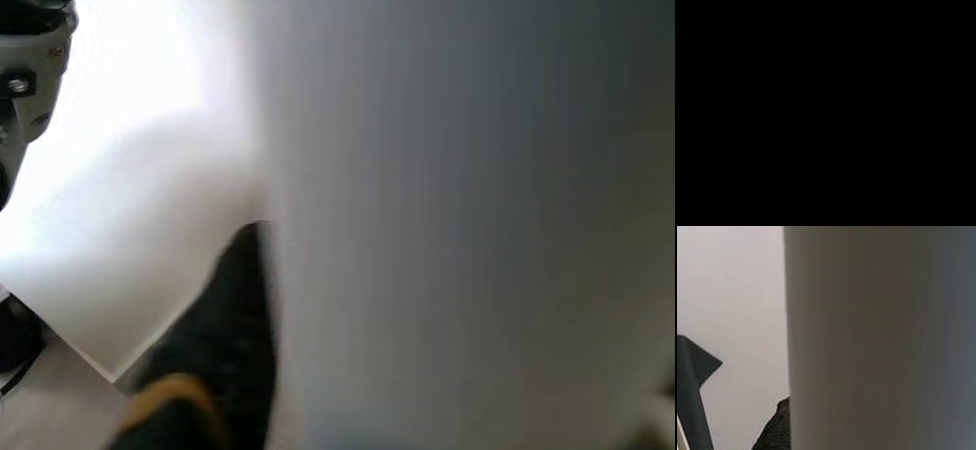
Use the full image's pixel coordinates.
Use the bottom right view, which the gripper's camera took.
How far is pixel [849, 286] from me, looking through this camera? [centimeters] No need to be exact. Roughly 5 centimeters.
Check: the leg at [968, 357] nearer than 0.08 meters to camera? yes
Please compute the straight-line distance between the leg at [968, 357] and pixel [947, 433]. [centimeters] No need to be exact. They're about 1 centimeter apart.
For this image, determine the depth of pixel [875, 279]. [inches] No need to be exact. Somewhere near 2 inches.
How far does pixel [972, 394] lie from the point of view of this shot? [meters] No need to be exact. 0.05 meters from the camera.
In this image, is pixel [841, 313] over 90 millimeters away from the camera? no
